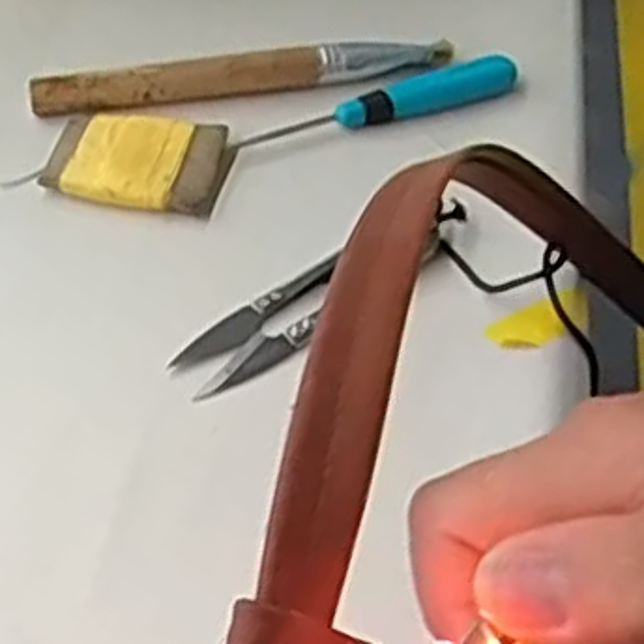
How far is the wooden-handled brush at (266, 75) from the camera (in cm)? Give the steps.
Edge pixels: (28, 102), (453, 51)
Real span across the line of sight ≈ 16.8 cm
Span in pixels = √((453 - 28)² + (102 - 51)²) = 428 px
Focal length ≈ 1100 px
Depth = focal length × real span / span in pixels = 1100 × 16.8 / 428 = 43.2 cm
